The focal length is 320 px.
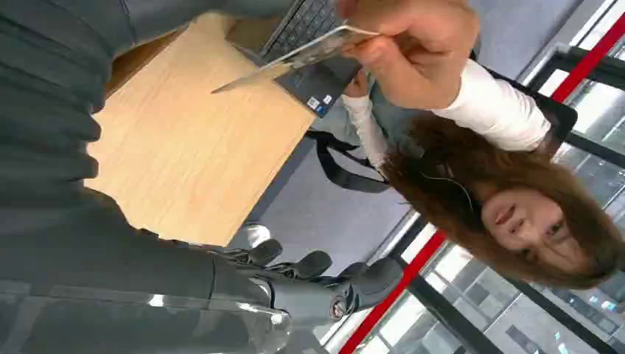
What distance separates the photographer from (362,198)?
245.6 centimetres

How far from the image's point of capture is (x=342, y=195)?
7.405 ft

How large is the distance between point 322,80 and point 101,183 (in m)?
0.384

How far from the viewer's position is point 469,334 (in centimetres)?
267.0

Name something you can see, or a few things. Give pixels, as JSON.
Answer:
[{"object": "card", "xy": [295, 58]}]

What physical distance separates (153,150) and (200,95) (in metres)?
0.106

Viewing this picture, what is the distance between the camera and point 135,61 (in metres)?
0.272

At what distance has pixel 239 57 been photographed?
18.23 inches

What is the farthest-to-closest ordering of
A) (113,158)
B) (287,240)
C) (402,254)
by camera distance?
(402,254)
(287,240)
(113,158)

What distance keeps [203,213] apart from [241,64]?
0.280m

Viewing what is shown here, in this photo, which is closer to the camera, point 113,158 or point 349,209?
point 113,158

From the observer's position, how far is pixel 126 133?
42.8cm

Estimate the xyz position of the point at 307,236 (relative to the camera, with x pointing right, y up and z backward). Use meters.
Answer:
(-0.037, -0.406, -2.270)

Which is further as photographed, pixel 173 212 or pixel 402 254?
pixel 402 254

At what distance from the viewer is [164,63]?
405 millimetres

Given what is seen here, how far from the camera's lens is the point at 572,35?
8.547ft

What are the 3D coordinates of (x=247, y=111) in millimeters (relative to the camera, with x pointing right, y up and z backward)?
(-108, 111, -526)

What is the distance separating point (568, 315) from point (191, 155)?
118.79 inches
